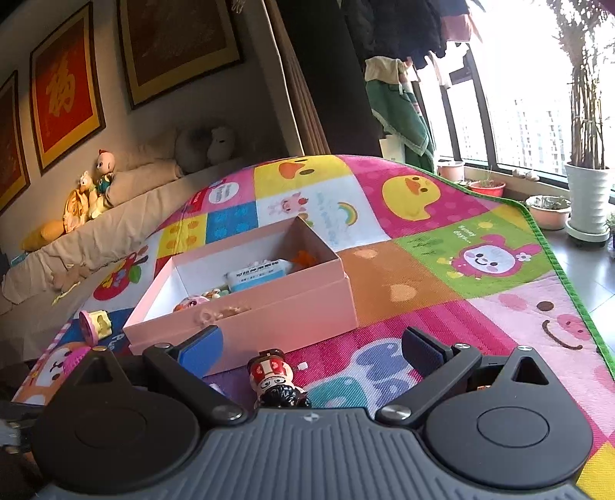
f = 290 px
Of the spot at (x=226, y=104) and the doll near (x=275, y=378), which sits deeper in the scene?
The spot at (x=226, y=104)

What's the distance to the spot at (x=333, y=268) from the camera position in centimetres?
22.0 centimeters

Estimate depth: the spot at (x=72, y=325). (Unit: centimetres)
38.1 centimeters

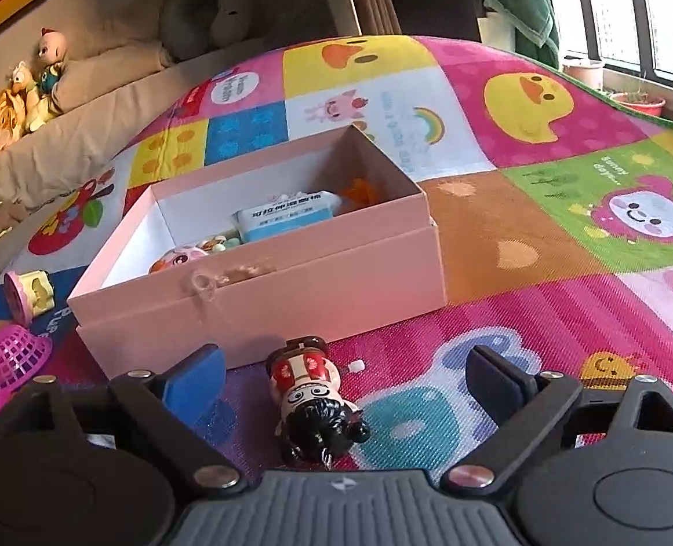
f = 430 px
Of the open pink box near (x=269, y=296) and the small doll keychain near (x=312, y=395), which sits deeper in the scene?
The open pink box

What's the distance to the pink plastic strainer near (x=11, y=360) from the camera position in centimetres?
25.1 centimeters

Estimate depth: the colourful mat near (x=570, y=215). (Unit: centimetres)
30.0 centimeters

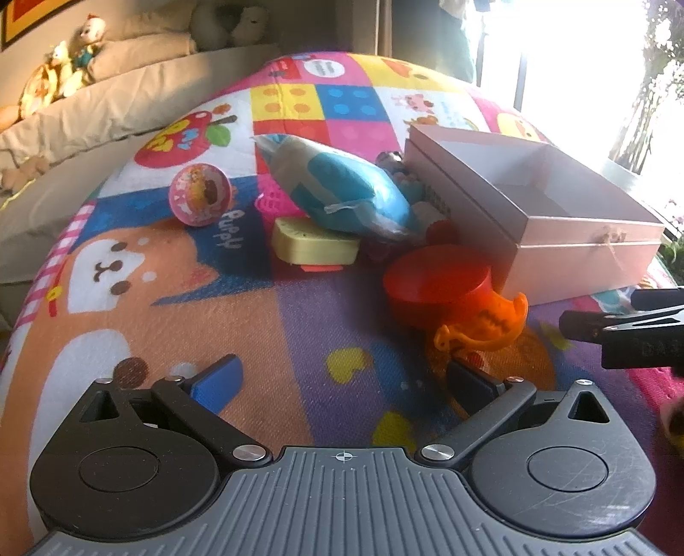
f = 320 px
Of the blue tissue pack near (x=342, y=193) and the pink ball near (x=200, y=199), which sits deeper in the scene?
The pink ball

What's the distance to the spot at (x=466, y=227) from the camera position in centimetres?
20.4 centimeters

Estimate depth: the empty pink box near (x=569, y=252). (Unit: centimetres)
16.1 centimeters

